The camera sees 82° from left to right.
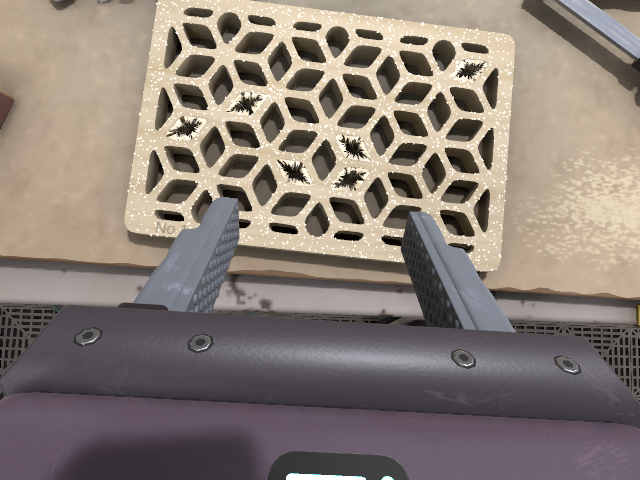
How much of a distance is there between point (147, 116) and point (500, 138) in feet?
0.87

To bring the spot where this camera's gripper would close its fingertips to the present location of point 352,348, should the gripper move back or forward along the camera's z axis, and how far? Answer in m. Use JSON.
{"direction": "back", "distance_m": 0.092}

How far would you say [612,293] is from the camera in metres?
0.29

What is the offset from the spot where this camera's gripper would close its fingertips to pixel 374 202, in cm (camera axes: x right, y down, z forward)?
(4.2, -2.3, 12.7)

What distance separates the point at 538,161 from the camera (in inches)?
11.76

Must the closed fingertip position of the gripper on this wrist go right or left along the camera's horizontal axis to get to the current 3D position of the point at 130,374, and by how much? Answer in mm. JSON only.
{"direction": "left", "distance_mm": 33}

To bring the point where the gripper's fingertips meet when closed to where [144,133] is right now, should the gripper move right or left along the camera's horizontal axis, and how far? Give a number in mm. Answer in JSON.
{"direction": "left", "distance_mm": 129}

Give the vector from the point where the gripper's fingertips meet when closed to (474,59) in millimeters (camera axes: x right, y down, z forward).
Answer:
(118, -132, 121)

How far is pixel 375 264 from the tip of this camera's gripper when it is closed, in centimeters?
13.3

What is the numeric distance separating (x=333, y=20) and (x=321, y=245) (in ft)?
0.57

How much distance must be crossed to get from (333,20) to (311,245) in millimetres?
173

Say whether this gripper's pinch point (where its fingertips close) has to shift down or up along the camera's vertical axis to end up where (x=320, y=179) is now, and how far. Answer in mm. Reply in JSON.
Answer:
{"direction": "up", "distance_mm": 41}

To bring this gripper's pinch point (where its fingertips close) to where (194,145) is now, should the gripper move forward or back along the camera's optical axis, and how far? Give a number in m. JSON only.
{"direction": "forward", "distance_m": 0.107}

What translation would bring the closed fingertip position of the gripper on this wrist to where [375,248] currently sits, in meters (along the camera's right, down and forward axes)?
(0.039, 0.013, 0.106)

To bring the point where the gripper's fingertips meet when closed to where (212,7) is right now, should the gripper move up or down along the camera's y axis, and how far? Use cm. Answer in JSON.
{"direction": "up", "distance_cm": 16.9}

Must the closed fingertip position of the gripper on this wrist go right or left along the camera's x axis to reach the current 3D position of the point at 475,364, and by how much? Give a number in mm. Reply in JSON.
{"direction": "right", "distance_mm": 29}

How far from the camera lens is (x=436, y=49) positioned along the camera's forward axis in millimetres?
296

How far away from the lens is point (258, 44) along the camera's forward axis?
295 millimetres

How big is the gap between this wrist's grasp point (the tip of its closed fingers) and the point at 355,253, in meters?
0.11

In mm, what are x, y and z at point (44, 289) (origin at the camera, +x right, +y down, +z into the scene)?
(-217, 39, 291)
